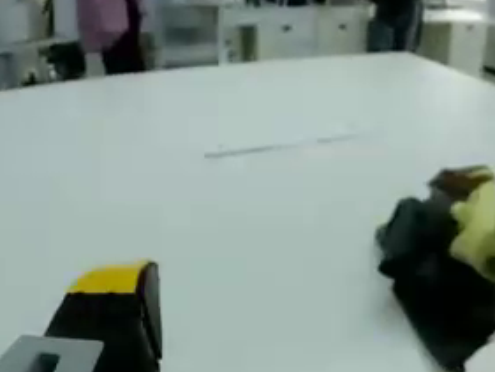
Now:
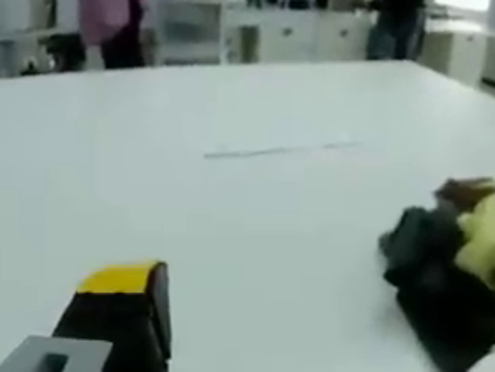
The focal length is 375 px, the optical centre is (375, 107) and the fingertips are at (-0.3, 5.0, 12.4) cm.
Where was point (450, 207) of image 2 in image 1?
[443, 196]
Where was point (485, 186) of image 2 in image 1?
[479, 174]
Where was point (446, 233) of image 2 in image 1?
[440, 223]
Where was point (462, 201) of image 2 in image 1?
[455, 191]
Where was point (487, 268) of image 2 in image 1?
[482, 258]
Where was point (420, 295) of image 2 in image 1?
[415, 286]
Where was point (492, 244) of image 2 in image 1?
[486, 232]
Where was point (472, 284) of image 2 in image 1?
[468, 274]
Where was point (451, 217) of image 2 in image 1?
[445, 207]
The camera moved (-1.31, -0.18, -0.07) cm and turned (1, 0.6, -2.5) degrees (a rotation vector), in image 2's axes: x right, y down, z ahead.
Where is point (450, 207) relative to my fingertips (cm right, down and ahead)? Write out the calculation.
Match in image 1: (443, 196)
Lens distortion: small
Corrected for the turn = (443, 196) rotated by (-1, -0.6, 2.5) degrees = (435, 206)
Disparity in x = 435 - 450 = -15 px
Pixels from centre = 435 - 375 = 60 px
Depth = (focal length * move right - pixels from centre * move ahead) / disparity = (375 * (-1.31) - 60 * (-0.07)) / (-15) = (-491.25 - (-4.2)) / (-15) = -487.05 / (-15) = 32.5 cm
Right of the camera ≈ 6.7 cm
Down from the camera ≈ 9.0 cm
Offset = (right, down, depth) - fingertips = (6.7, 9.0, 32.5) - (-0.3, 5.0, 12.4) = (7.0, 4.0, 20.1) cm
Would closing now pinch that exact spot? no
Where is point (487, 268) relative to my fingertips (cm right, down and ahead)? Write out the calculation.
Match in image 1: (482, 258)
Lens distortion: too large to triangulate
Depth ≈ 27.0 cm
Right of the camera ≈ 8.9 cm
Down from the camera ≈ 12.9 cm
Offset = (right, down, depth) - fingertips = (8.9, 12.9, 27.0) - (-0.3, 5.0, 12.4) = (9.2, 7.9, 14.6) cm
Would closing now pinch that exact spot? no
